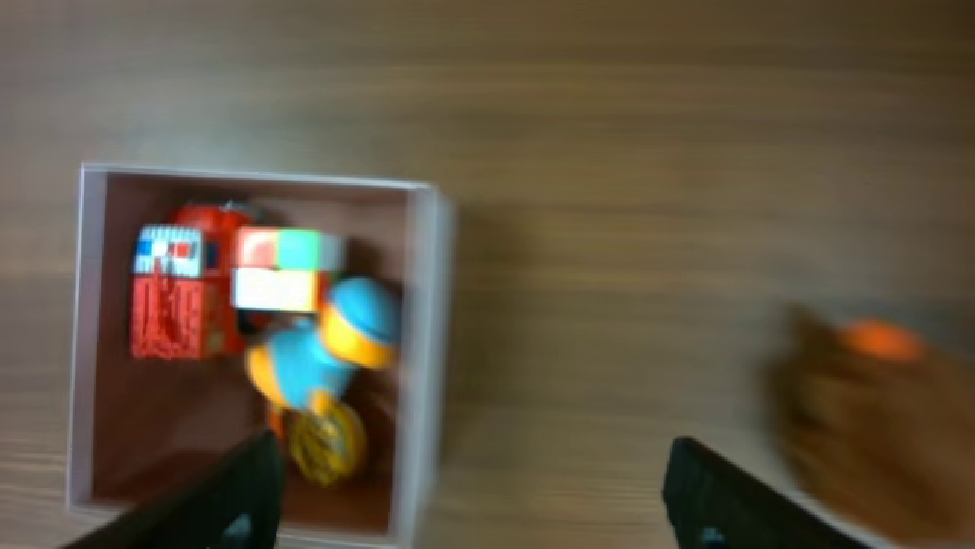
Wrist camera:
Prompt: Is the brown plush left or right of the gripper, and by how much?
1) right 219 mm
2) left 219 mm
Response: 1) right 219 mm

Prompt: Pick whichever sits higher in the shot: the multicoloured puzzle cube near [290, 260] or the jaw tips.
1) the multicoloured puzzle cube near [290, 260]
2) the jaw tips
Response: 1) the multicoloured puzzle cube near [290, 260]

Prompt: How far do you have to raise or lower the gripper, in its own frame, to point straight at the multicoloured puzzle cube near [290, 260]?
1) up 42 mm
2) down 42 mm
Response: 2) down 42 mm

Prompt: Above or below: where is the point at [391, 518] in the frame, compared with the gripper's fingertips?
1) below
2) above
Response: 1) below

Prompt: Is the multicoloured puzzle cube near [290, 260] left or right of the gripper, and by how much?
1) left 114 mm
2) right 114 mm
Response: 1) left 114 mm

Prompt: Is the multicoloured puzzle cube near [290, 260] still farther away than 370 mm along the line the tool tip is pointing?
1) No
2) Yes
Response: 1) No

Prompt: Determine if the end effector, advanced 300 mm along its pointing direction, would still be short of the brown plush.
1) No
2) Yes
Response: 1) No

